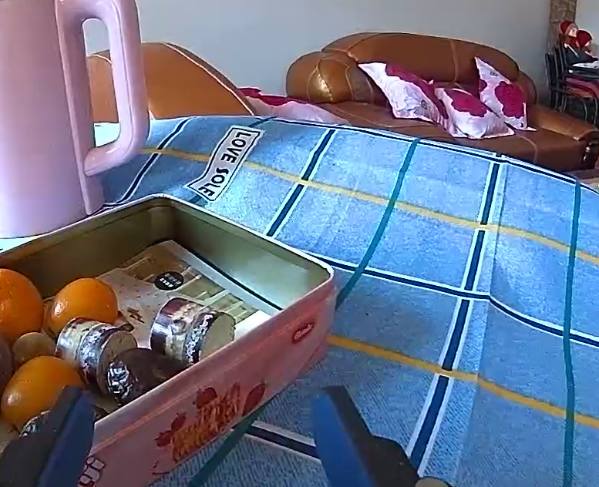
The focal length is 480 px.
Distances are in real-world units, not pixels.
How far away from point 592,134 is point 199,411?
3.513 m

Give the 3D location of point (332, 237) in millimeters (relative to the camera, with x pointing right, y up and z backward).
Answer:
(25, 4, -360)

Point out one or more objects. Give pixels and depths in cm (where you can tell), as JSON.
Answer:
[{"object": "blue checked woven tablecloth", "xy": [540, 359], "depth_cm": 25.2}, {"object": "small brownish fruit", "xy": [32, 346]}]

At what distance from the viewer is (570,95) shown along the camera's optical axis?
3.179 meters

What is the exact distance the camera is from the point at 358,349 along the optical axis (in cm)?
25.4

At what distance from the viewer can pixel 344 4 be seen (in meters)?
2.519

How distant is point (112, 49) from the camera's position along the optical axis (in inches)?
12.74

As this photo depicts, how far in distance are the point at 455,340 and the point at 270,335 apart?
0.402 feet

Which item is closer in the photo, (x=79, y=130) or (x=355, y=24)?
(x=79, y=130)

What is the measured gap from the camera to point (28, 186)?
334mm

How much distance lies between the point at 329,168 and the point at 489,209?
0.461ft

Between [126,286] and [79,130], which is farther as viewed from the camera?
[79,130]

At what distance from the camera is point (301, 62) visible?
8.006 feet

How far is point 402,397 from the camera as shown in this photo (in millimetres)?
222

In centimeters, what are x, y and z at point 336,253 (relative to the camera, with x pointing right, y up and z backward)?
(2.7, -0.7, -34.5)

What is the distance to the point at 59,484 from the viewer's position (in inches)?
2.83

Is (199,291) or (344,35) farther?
(344,35)

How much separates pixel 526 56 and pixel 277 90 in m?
2.380
